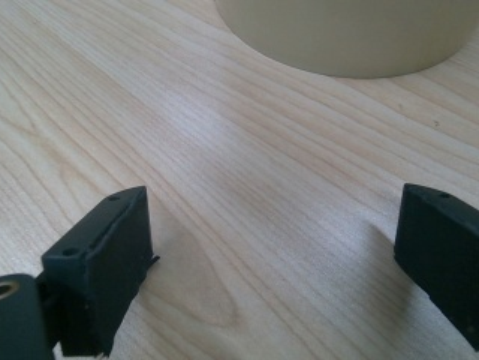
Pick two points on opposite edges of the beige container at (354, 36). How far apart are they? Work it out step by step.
Actual size ~ 10.0 cm
Opposite edges: (241, 39), (469, 39)
Apparent size = 469 - 241 = 228 px
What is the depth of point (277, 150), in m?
0.122
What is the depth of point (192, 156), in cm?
12.1
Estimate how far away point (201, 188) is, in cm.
11.4
